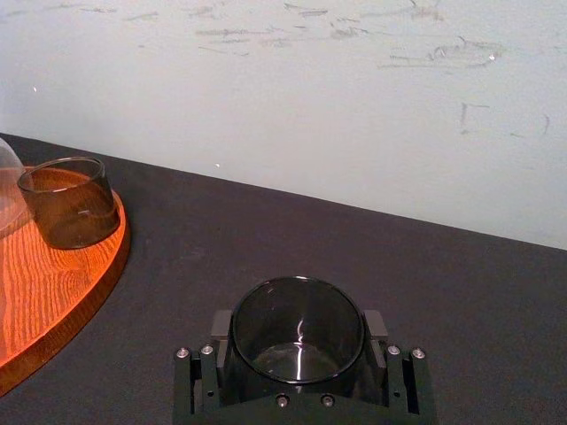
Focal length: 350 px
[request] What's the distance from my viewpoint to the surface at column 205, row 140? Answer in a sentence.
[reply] The depth of the surface at column 205, row 140 is 41.4 centimetres.
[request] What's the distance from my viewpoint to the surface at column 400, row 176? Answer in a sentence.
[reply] The depth of the surface at column 400, row 176 is 34.6 centimetres.
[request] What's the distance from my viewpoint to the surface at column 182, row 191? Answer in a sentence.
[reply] The depth of the surface at column 182, row 191 is 39.6 centimetres.
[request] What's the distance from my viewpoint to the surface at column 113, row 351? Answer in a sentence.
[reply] The depth of the surface at column 113, row 351 is 22.0 centimetres.
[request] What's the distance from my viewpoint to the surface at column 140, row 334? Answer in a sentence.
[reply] The depth of the surface at column 140, row 334 is 23.2 centimetres.
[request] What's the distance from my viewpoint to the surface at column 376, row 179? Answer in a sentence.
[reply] The depth of the surface at column 376, row 179 is 35.8 centimetres.
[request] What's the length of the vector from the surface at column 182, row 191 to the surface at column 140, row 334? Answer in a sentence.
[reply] The surface at column 182, row 191 and the surface at column 140, row 334 sit about 19.7 centimetres from each other.
